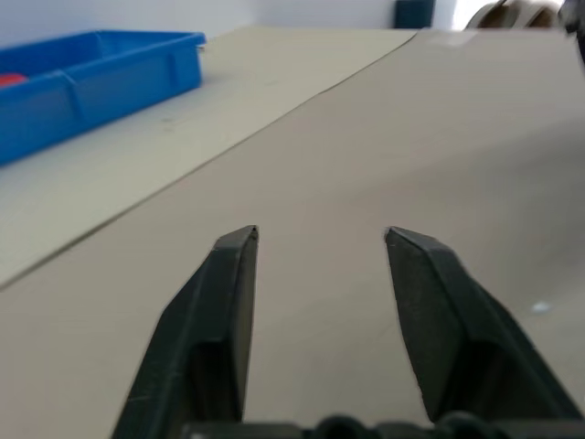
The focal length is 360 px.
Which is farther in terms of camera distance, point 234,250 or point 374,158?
point 374,158

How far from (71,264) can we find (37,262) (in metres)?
0.024

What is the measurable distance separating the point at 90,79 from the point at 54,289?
0.244m

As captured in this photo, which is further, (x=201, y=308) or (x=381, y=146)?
(x=381, y=146)

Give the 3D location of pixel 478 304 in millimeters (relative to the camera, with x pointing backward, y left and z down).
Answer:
(-64, -33, 15)

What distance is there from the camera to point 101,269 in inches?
7.53

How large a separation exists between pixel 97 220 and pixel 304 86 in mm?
280

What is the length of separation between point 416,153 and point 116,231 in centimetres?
20.8

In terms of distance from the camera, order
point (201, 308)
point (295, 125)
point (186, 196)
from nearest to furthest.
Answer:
1. point (201, 308)
2. point (186, 196)
3. point (295, 125)

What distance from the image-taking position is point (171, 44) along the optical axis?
398 mm

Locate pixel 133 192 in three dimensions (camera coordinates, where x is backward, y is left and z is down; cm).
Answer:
(-25.6, 11.3, -2.0)

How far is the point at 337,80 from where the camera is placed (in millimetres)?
419

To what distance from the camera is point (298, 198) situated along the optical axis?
226mm

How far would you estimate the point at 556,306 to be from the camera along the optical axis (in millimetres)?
142

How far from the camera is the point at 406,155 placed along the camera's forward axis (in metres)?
0.256

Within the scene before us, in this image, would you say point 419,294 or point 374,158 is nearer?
point 419,294

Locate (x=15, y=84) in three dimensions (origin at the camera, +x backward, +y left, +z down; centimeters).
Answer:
(-29.3, 22.7, -11.2)

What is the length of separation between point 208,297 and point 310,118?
11.64 inches

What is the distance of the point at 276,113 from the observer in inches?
13.98

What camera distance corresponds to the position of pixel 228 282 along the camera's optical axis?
6.7cm

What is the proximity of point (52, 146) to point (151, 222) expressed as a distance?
8.32 inches

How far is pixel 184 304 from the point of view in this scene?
0.065m

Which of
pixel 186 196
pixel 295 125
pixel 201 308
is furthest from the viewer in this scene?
pixel 295 125
